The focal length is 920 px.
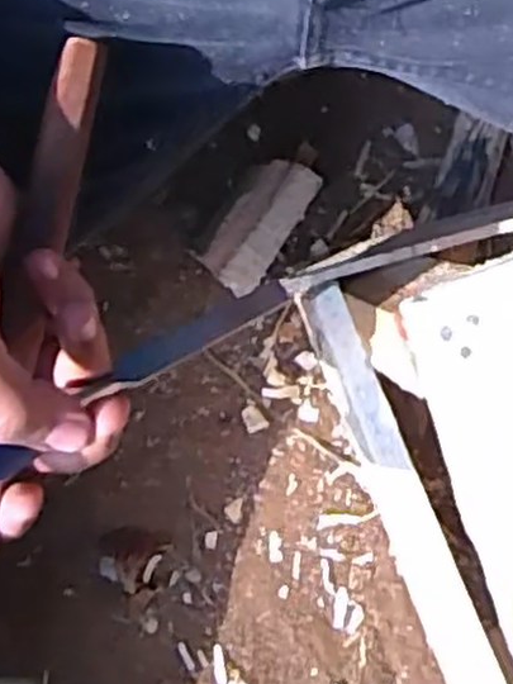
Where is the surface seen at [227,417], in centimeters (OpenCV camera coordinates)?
(-1.8, 4.6, 57.9)

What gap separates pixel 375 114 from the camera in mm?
559

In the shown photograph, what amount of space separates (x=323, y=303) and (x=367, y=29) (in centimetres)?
14.2

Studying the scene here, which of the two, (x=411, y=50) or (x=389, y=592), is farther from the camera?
(x=389, y=592)

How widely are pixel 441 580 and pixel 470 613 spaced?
0.84 inches

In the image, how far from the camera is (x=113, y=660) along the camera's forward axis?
22.76 inches

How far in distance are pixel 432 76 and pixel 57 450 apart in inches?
9.58

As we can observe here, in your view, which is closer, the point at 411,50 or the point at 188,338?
the point at 411,50

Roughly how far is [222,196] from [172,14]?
196 millimetres

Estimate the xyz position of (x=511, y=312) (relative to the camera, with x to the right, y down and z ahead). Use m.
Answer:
(0.103, -0.012, 0.370)

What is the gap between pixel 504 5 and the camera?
37.6cm

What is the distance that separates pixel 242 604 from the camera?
0.59 m

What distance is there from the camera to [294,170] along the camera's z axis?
527mm

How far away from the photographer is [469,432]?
381 mm

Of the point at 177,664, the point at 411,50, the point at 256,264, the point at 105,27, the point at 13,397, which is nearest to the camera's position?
the point at 13,397

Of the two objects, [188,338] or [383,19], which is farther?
[188,338]

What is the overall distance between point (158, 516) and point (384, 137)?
27.1cm

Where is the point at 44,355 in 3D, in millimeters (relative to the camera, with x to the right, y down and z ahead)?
(-78, 4, 341)

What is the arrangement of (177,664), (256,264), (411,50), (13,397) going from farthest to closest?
(177,664) > (256,264) > (411,50) > (13,397)

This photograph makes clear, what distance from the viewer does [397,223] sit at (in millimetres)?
577

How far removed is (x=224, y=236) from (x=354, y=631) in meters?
0.26

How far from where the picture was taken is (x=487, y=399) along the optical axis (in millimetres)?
376

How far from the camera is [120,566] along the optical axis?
0.56 metres
